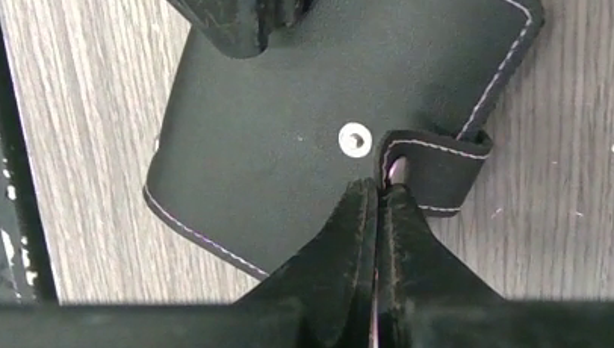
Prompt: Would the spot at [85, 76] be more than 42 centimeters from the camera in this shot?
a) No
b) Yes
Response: a

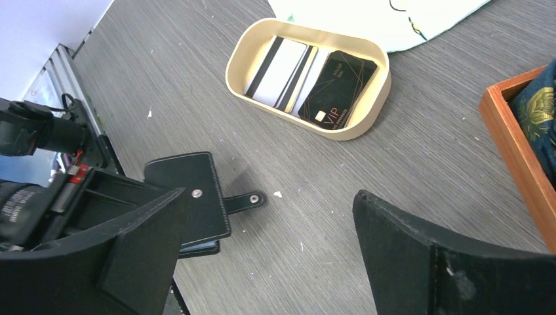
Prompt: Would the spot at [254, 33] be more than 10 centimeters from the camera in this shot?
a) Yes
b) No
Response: a

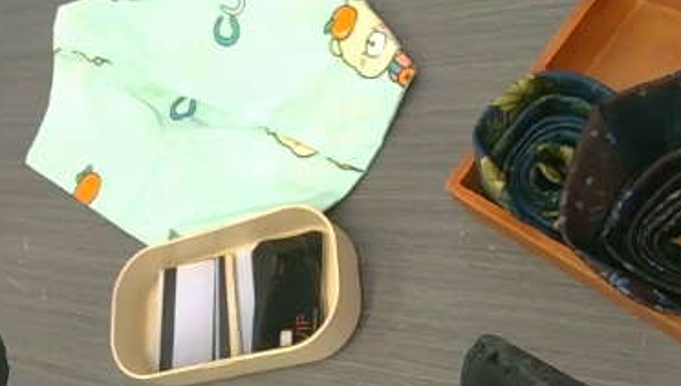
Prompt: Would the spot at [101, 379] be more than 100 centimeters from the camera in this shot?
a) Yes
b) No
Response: b

